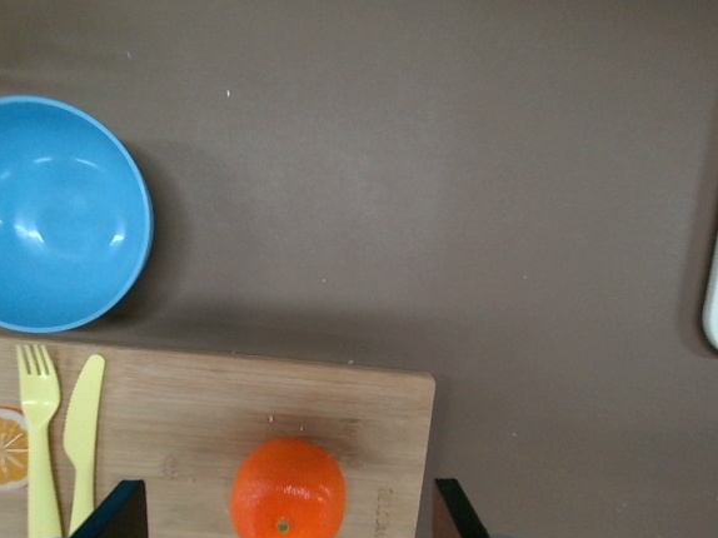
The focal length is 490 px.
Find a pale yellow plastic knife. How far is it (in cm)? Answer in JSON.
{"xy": [85, 399], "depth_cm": 33.0}
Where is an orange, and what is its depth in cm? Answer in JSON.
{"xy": [288, 493], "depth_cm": 28.8}
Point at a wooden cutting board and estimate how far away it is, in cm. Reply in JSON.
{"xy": [183, 413], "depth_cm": 33.6}
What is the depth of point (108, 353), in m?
0.33
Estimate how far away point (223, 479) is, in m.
0.34
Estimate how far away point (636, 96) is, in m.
0.34
